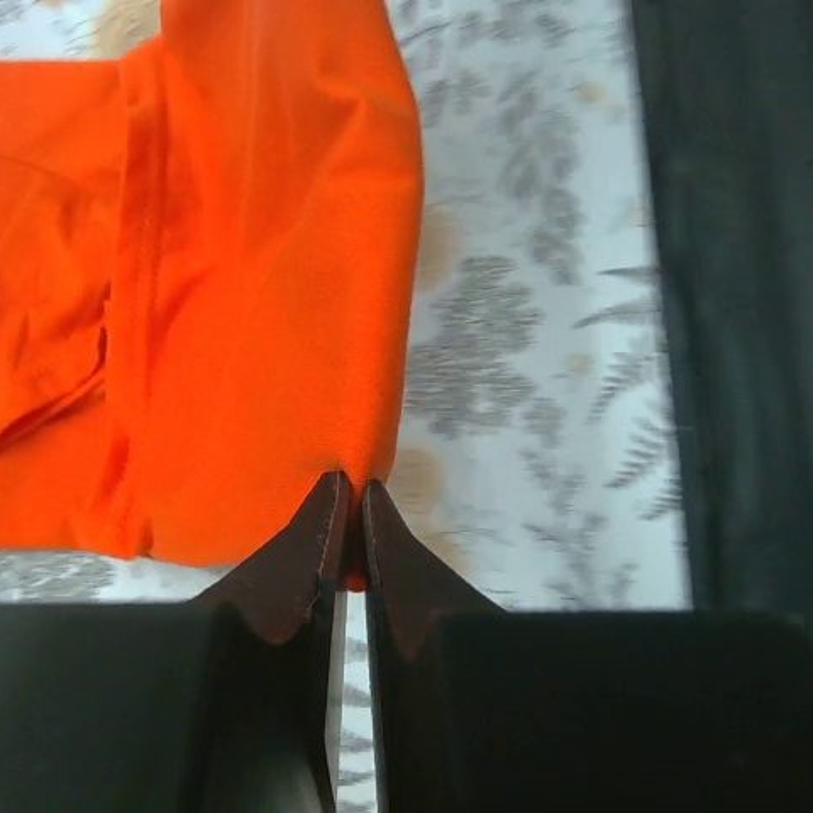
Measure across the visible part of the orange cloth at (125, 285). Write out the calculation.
Real span ≈ 22.8 cm
Edge pixels: (125, 58), (125, 556)
Span in pixels = 556 − 58 = 498 px
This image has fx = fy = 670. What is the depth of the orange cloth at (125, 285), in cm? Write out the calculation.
Distance from the camera = focal length × real span / span in pixels = 670 × 22.8 / 498 = 30.7 cm
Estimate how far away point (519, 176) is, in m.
0.306
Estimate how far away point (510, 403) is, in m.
0.295
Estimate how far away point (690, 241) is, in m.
0.298
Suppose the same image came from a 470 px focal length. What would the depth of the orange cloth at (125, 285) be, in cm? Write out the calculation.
Distance from the camera = focal length × real span / span in pixels = 470 × 22.8 / 498 = 21.5 cm
